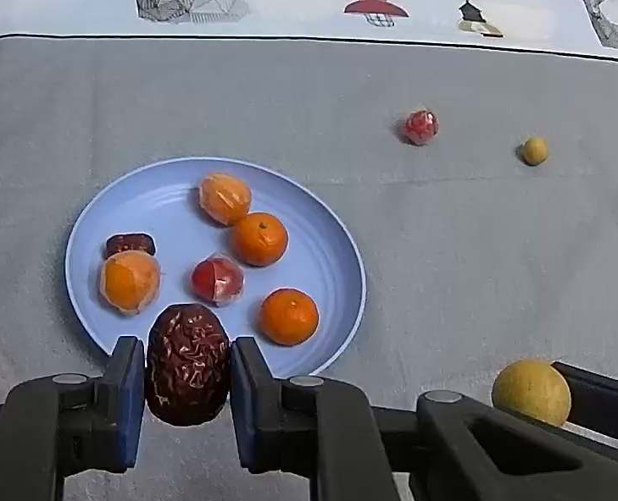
I'd like the distance from the camera to the point at (11, 476). Use centimeters. No need to be exact. Answer: 7 cm.
Which is the more distant of the point at (480, 239) and the point at (180, 31)? Answer: The point at (180, 31).
Find the depth of the point at (36, 356). Use centimeters. No need to be exact. Answer: 35 cm.
distance from camera to the point at (265, 8), in centimeters? No need to be exact. Answer: 65 cm.
I'd like the distance from the camera to the point at (21, 362). Use centimeters. No need to be exact. Answer: 35 cm.
camera to the point at (264, 206) distance pls
Use centimeters. No need to be exact. Answer: 46 cm.
